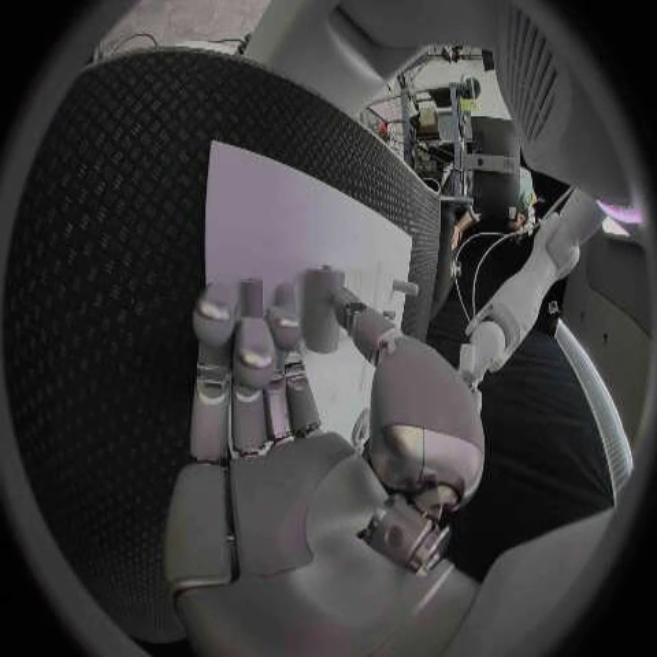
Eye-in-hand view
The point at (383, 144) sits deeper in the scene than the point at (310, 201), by 6.9 cm.
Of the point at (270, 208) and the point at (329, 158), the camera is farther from the point at (329, 158).
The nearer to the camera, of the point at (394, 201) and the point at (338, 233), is the point at (338, 233).
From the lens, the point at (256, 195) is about 11.5 cm away.
